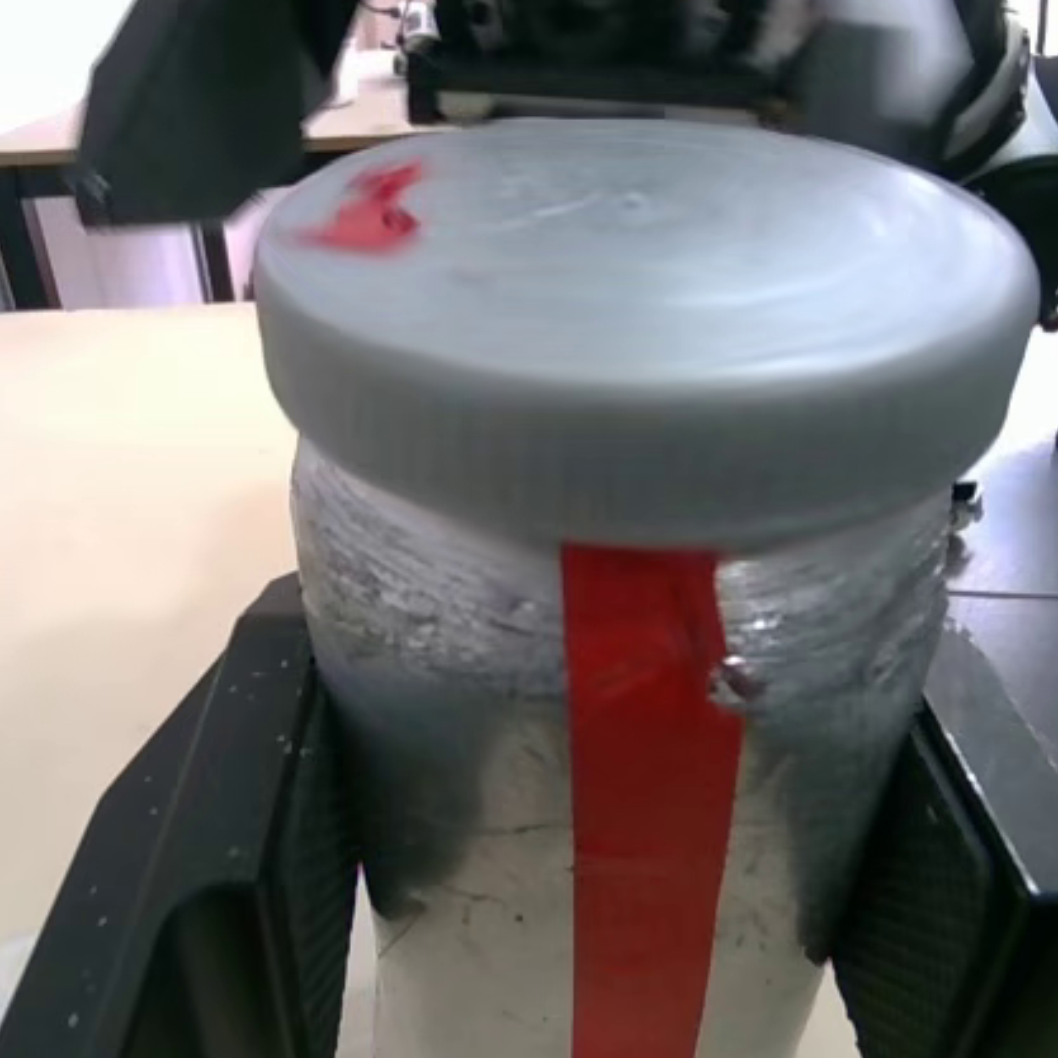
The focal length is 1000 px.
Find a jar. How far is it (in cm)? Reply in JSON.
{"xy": [529, 559], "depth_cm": 5.6}
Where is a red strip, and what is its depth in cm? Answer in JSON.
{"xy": [650, 742], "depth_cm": 5.9}
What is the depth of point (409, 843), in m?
0.071
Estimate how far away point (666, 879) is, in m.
0.064
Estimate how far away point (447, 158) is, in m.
0.076
